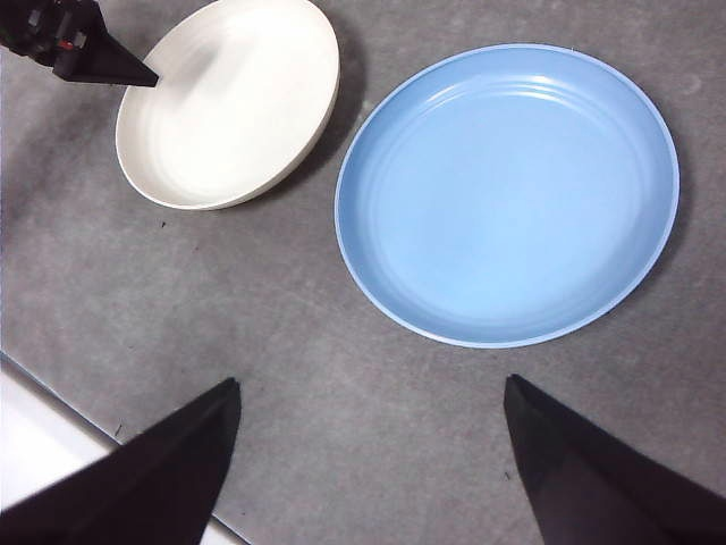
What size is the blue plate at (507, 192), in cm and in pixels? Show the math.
True span ≈ 19.7 cm
Edges: (336, 195), (677, 195)
Span in pixels = 677 − 336 = 341 px
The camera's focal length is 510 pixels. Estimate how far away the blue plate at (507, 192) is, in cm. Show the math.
Depth = focal length × true span ÷ span in pixels = 510 × 19.7 ÷ 341 = 29.5 cm
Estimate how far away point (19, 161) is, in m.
0.50
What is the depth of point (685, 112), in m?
0.31
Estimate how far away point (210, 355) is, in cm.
36.1
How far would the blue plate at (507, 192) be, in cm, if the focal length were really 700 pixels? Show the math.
Depth = focal length × true span ÷ span in pixels = 700 × 19.7 ÷ 341 = 40.4 cm
